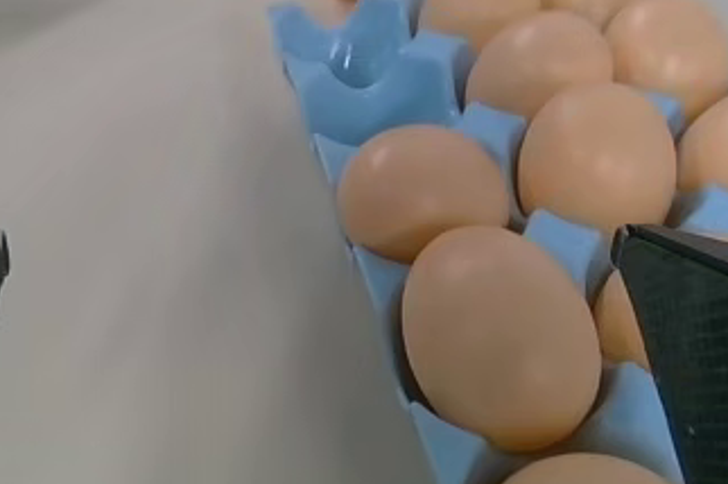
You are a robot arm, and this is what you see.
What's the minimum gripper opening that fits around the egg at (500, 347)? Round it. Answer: about 4 cm
